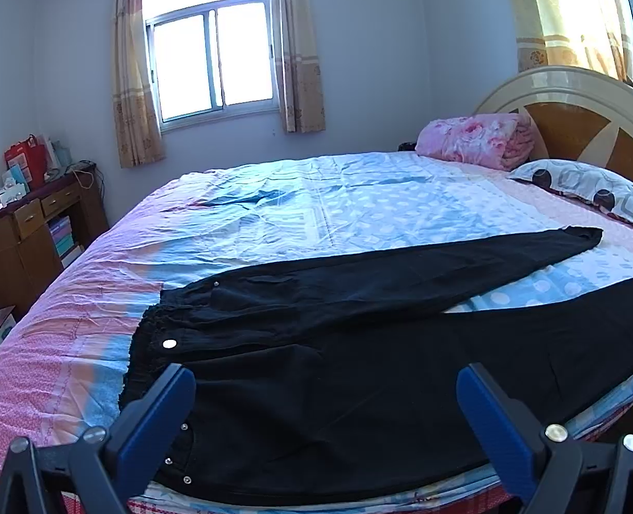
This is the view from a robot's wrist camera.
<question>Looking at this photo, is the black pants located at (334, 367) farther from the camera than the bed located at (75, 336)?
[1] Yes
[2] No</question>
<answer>2</answer>
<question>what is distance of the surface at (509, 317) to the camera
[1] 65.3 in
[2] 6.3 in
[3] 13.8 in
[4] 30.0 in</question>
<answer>3</answer>
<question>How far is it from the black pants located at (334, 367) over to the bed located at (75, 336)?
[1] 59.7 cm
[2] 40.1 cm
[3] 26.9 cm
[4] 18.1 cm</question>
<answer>2</answer>
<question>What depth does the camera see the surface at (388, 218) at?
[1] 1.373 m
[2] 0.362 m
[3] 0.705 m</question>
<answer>3</answer>
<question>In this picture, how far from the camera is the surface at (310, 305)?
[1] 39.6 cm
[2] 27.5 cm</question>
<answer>1</answer>
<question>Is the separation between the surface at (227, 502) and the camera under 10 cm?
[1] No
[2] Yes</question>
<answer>1</answer>
